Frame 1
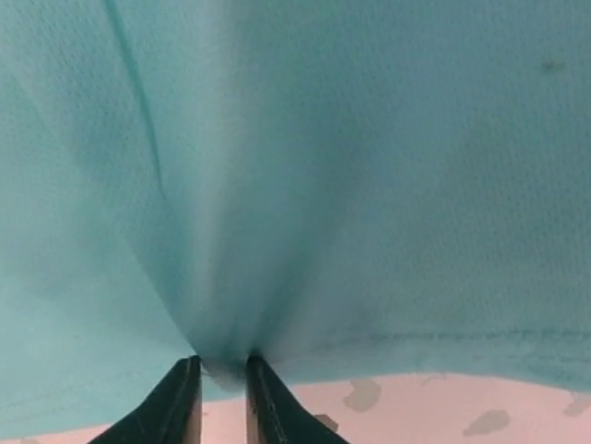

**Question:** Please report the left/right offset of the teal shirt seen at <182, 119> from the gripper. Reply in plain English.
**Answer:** From here, 0.7 centimetres left.

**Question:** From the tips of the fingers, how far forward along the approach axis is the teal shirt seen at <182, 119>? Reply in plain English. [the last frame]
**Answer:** Looks like 1.6 centimetres.

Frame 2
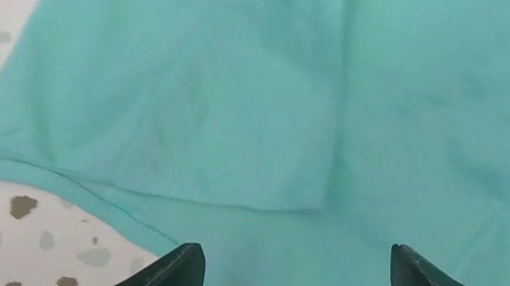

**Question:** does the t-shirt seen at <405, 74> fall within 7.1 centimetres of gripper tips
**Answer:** No.

